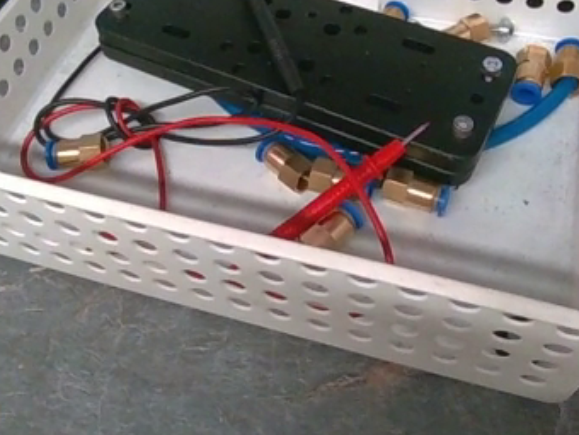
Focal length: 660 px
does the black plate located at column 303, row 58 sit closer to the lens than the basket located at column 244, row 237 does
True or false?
false
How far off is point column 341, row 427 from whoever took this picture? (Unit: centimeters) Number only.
24.3
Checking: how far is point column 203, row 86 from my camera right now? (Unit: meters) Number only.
0.311
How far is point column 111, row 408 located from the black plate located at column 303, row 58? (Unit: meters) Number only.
0.167
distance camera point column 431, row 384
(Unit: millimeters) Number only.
249
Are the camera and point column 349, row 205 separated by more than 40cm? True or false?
false
